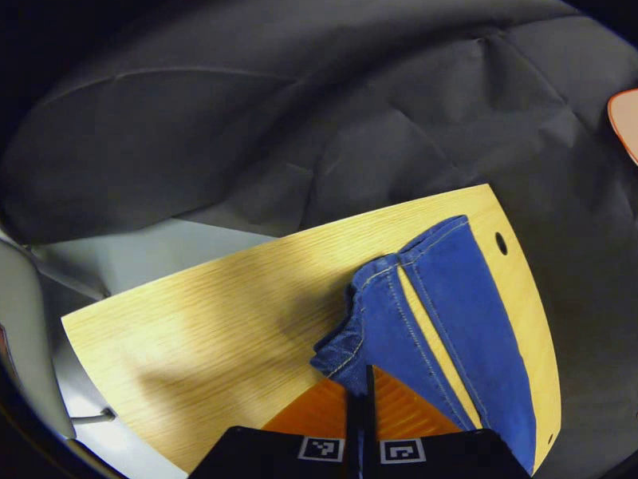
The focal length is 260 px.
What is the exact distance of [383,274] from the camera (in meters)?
0.25

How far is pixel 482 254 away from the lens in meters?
0.38

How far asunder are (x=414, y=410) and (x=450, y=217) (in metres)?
0.36

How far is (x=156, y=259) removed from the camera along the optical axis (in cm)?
93.8

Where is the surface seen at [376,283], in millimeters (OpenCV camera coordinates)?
(56, 49, 243)

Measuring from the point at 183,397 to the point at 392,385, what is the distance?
146 mm

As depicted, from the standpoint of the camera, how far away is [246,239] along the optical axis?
121.0 centimetres

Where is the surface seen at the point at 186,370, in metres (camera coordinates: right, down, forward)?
(-0.100, 0.100, 0.141)

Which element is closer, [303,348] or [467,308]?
[303,348]

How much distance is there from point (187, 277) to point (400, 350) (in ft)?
0.69

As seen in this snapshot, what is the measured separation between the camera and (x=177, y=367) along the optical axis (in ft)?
0.46

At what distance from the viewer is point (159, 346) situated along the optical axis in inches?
5.55

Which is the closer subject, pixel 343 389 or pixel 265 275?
pixel 343 389

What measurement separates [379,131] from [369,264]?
0.59 metres

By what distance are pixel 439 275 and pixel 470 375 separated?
171mm

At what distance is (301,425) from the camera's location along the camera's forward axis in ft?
0.25

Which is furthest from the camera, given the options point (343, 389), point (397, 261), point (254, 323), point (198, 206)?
point (198, 206)

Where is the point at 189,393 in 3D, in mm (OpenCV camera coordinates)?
(-99, 118, 133)

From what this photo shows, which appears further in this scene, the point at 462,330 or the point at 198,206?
the point at 198,206

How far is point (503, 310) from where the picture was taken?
35.4 cm

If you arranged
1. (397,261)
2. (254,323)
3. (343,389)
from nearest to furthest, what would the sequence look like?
(343,389) < (254,323) < (397,261)

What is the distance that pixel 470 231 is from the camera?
0.38 meters
